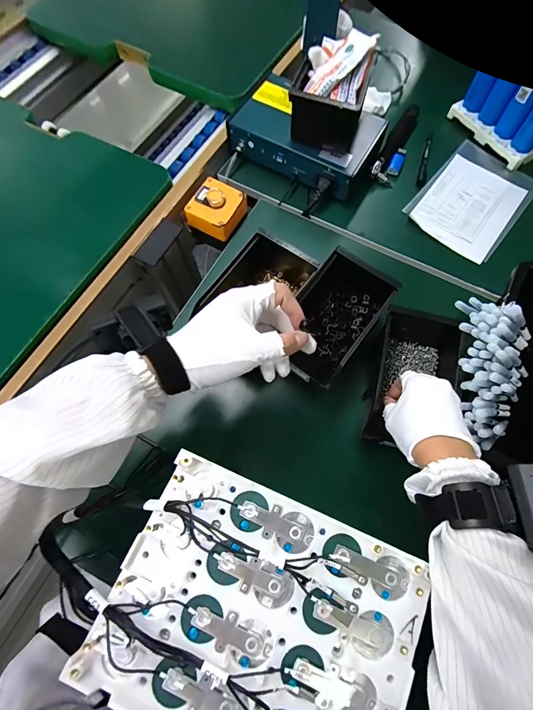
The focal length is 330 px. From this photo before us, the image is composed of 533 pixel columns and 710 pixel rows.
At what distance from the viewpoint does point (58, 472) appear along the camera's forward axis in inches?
9.67

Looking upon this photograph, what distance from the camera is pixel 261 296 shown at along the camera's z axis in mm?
299

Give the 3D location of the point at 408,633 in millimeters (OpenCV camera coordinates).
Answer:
(111, 217, 237)

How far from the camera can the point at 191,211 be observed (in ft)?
1.797

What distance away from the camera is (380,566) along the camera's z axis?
0.839 feet

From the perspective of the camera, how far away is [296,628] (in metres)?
0.243

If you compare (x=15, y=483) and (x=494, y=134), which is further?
(x=494, y=134)

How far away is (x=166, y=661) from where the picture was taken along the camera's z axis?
0.236 m

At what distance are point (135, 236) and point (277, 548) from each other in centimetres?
47.4

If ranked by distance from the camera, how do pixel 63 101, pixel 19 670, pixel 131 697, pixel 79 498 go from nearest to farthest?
pixel 131 697 < pixel 79 498 < pixel 19 670 < pixel 63 101

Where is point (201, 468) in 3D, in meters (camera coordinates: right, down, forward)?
(-0.057, 0.102, 0.292)

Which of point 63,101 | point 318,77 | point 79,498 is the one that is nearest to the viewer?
point 79,498

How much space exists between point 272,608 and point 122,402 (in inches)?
7.80

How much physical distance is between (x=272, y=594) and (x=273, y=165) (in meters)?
0.624

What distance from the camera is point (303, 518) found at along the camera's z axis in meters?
0.274

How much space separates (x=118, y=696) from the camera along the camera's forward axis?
0.224 meters

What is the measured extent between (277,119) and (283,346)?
515 millimetres

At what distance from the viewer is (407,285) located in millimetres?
553

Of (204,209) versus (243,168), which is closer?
(204,209)

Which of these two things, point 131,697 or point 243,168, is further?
point 243,168

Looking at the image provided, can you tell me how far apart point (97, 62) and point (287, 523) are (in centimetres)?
101.5

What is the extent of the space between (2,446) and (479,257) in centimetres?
65.8

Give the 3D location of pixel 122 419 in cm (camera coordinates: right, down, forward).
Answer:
(-10.4, 4.8, 24.6)
